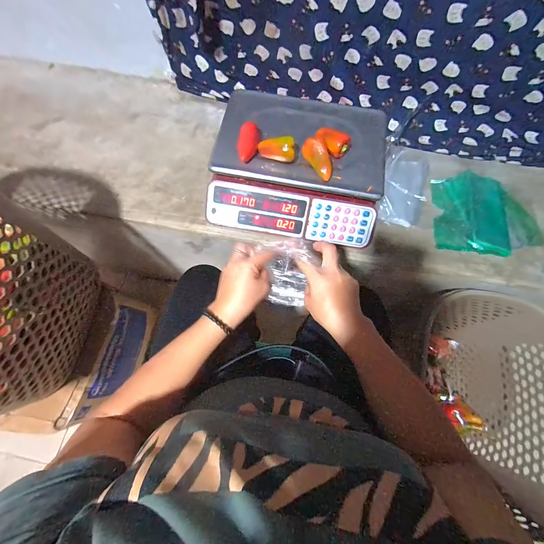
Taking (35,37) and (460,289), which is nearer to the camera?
(460,289)

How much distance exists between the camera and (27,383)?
0.480m

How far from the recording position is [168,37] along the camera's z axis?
588mm

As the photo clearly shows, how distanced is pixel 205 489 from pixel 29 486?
123 millimetres

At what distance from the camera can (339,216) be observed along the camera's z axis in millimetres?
522

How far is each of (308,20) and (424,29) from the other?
0.744 feet

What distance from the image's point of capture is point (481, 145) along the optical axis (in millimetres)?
661

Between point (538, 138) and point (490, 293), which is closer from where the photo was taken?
point (490, 293)

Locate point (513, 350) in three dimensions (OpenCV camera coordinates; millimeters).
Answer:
(616, 200, 659)

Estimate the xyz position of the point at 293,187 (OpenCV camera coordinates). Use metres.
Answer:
(0.042, -0.168, 0.511)

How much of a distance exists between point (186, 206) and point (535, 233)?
782mm

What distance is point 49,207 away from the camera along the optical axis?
1.931 feet

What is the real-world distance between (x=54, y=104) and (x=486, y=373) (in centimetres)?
136.1

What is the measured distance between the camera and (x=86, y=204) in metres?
0.585

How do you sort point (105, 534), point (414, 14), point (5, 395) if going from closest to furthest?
point (105, 534) → point (5, 395) → point (414, 14)

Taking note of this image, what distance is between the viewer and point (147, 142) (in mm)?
626

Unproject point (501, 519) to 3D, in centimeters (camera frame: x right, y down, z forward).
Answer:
(19.3, 20.8, 21.7)

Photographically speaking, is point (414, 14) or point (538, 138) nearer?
point (414, 14)

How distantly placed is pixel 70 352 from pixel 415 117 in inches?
39.30

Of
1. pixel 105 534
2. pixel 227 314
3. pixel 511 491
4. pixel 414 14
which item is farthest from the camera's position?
pixel 511 491

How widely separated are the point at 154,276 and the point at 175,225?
0.327 m

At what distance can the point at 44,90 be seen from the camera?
2.161ft

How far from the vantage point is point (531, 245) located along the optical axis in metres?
0.565
